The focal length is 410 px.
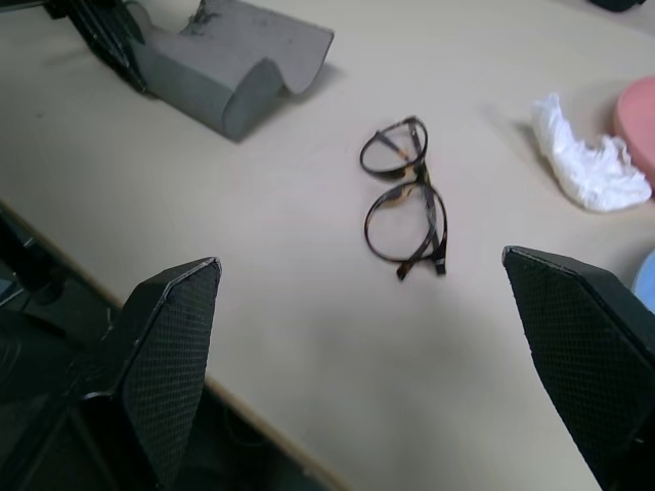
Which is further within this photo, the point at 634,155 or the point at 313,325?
the point at 634,155

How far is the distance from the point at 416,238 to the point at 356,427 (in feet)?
0.38

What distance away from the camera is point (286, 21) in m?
0.31

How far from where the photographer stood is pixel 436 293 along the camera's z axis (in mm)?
221

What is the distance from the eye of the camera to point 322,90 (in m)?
0.33

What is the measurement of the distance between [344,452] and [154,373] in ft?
0.42

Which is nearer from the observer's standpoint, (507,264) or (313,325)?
(507,264)

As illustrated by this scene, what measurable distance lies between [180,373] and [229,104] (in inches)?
8.47

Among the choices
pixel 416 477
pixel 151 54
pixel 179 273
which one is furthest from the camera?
pixel 151 54

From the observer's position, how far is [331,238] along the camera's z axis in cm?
23.7

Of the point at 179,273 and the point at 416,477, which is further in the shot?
the point at 416,477

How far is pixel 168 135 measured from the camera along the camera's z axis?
276mm

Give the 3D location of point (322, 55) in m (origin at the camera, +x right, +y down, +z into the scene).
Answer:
(-0.002, -0.138, 0.296)

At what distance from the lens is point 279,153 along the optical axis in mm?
276

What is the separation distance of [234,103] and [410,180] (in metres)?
0.12

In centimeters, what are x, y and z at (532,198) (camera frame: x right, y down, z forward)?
(14.0, -3.1, 27.5)

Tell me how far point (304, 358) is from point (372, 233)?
87 millimetres

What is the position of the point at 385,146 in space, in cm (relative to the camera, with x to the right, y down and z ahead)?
(4.3, -7.0, 29.2)

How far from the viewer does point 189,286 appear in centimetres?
8.2

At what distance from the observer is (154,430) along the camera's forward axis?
0.206ft

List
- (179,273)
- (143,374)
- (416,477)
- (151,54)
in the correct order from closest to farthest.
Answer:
1. (143,374)
2. (179,273)
3. (416,477)
4. (151,54)

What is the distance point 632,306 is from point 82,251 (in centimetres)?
23.4

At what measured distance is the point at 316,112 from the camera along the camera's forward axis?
0.31 m
